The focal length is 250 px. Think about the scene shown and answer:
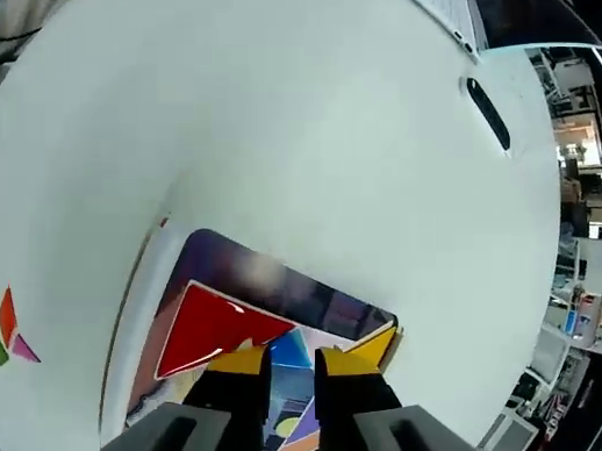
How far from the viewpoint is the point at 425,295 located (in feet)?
0.606

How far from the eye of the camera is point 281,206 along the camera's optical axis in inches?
5.59

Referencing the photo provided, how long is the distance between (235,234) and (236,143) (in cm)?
5.2

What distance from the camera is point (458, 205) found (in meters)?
0.200

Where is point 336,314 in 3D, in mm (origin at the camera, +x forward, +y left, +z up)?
(137, -21, -52)

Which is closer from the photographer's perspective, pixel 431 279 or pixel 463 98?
pixel 431 279

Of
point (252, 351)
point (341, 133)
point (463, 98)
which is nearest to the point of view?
point (252, 351)

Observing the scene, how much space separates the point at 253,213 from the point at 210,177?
3.2cm

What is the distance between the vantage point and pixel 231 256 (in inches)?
4.58

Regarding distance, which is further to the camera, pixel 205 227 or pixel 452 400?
pixel 452 400

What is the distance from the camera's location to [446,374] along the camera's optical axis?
0.689 feet

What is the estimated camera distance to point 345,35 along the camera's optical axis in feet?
0.525

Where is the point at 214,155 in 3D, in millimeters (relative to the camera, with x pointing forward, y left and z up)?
(129, 49, 40)

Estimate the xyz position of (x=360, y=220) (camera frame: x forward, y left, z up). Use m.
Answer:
(0.160, -0.040, 0.004)

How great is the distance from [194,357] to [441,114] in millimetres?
278

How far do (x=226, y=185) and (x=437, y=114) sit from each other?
20.3 cm

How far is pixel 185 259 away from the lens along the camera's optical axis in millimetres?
107

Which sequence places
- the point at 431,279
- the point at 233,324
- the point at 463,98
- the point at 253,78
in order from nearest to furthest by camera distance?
the point at 233,324, the point at 253,78, the point at 431,279, the point at 463,98

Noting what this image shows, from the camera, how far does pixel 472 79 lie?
0.216m

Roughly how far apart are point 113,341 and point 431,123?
300mm

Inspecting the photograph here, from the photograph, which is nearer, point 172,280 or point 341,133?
point 172,280

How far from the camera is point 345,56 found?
0.159m

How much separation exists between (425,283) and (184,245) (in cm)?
18.3
